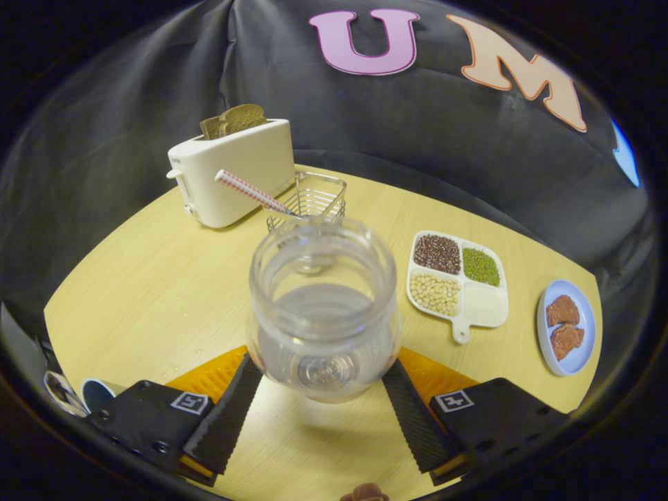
Q: Range to the surface at column 395, row 182?
A: 62 centimeters
Q: What is the depth separation between the surface at column 503, row 312 and the surface at column 451, row 118, the farther of the two?
A: 16 centimeters
Q: How far from the camera would you say the orange coaster located at column 210, row 376 is?
A: 9 centimeters
